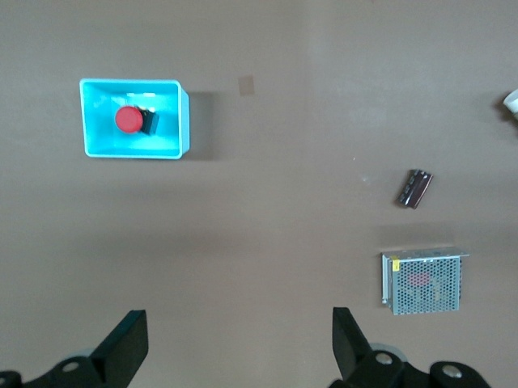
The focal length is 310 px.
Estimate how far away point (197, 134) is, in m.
0.52
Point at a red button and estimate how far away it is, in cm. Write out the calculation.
Position in the image: (128, 117)
Opposite edges: (115, 119), (142, 119)
Size in pixels = 142 − 115 = 27 px
Physical size ≈ 3.9 cm
Distance = focal length × physical size / size in pixels = 310 × 3.9 / 27 = 44.8 cm
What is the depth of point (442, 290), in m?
0.52
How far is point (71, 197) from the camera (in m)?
0.54
